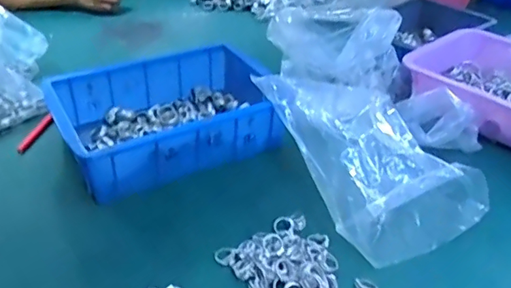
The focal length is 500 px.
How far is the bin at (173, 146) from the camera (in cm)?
70.7
